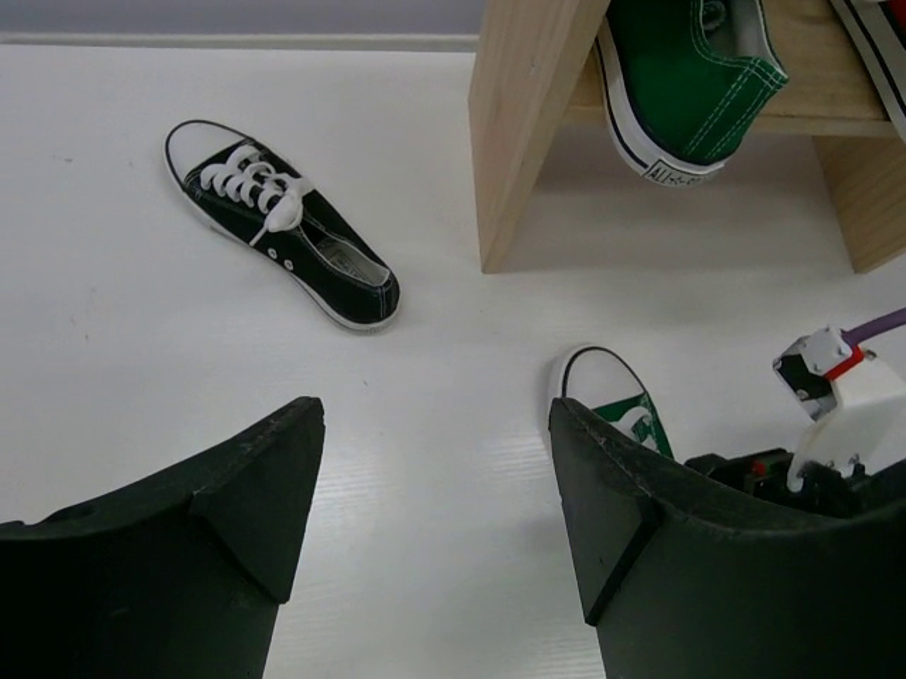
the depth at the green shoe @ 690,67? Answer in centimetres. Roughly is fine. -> That's 27 cm.
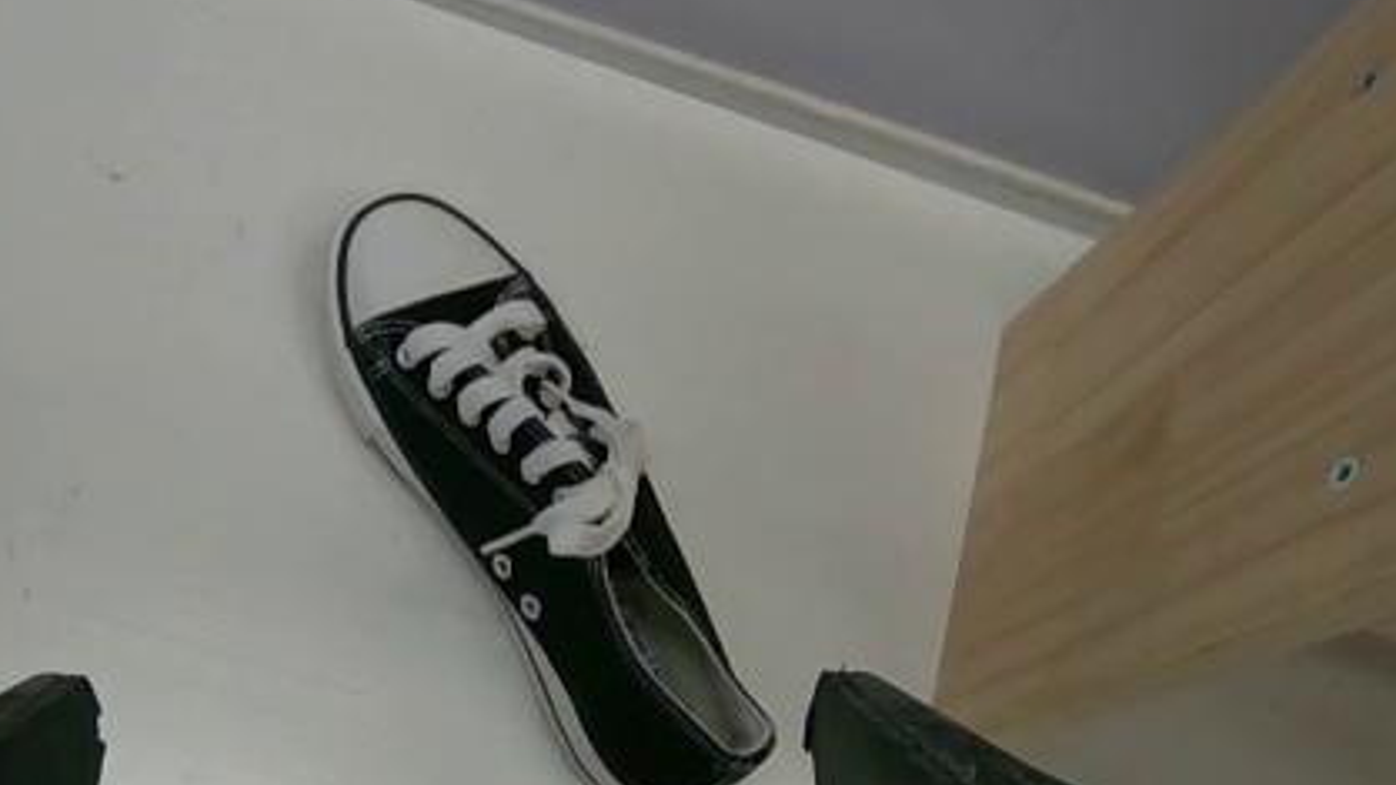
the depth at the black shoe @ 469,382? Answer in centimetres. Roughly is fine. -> That's 44 cm.
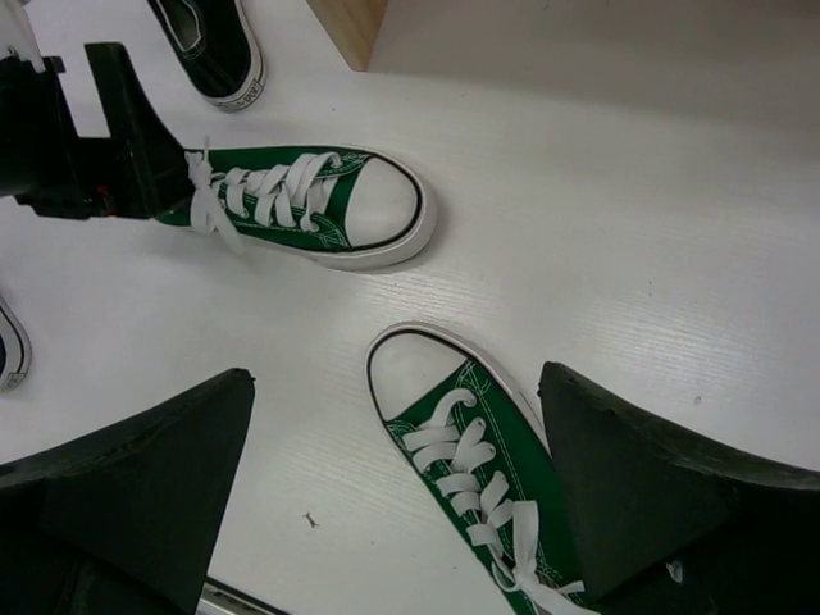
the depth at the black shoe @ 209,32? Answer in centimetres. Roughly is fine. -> That's 40 cm.
